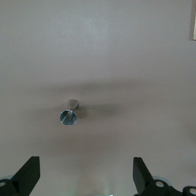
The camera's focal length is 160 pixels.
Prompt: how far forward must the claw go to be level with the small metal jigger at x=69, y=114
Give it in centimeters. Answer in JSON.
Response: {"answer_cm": 28.8}

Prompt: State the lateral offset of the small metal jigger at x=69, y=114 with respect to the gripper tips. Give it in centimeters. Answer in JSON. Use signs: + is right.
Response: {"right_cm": -6.9}

